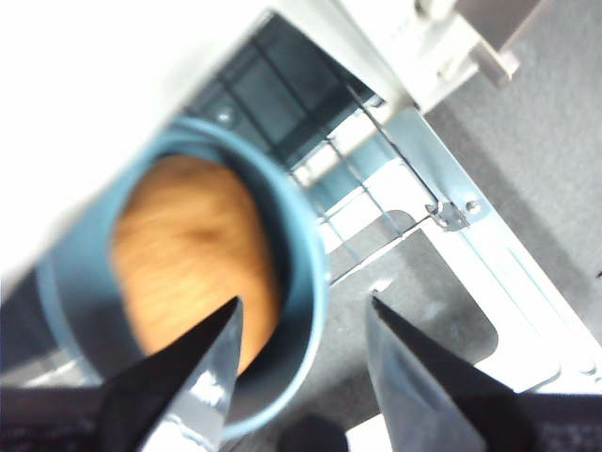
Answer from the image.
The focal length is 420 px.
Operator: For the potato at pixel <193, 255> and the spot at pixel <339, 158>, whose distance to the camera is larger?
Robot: The spot at pixel <339, 158>
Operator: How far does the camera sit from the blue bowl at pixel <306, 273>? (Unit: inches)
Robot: About 6.5 inches
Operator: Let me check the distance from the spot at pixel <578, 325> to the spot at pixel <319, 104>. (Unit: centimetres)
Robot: About 17.8 centimetres
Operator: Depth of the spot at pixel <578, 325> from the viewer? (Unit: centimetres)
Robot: About 21.9 centimetres
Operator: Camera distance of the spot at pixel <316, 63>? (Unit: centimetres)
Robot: About 23.0 centimetres
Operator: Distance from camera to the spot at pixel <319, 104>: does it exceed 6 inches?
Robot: Yep
